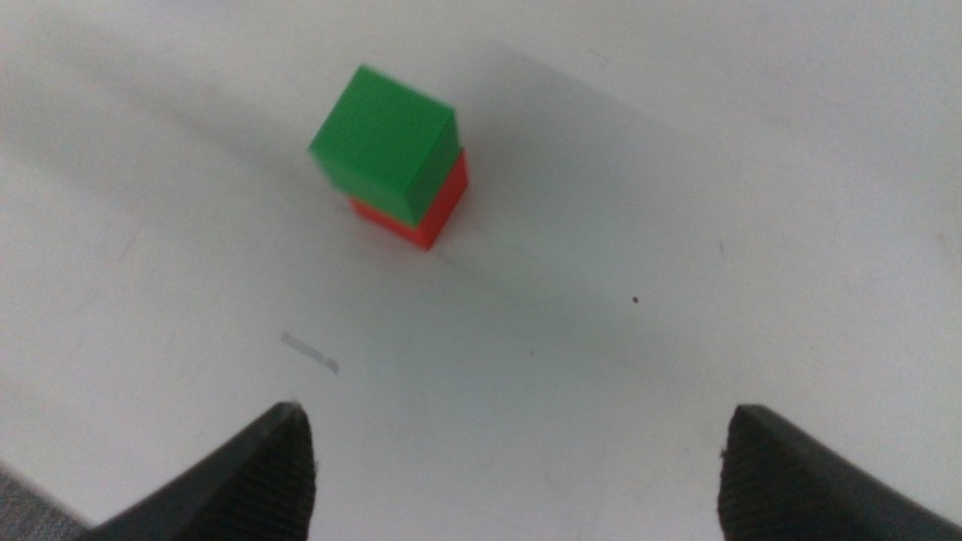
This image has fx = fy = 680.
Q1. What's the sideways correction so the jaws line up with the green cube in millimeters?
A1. 52 mm left to line up with the green cube.

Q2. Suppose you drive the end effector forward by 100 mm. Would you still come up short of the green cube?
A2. yes

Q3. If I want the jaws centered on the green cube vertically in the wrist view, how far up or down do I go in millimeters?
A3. Just 14 mm up.

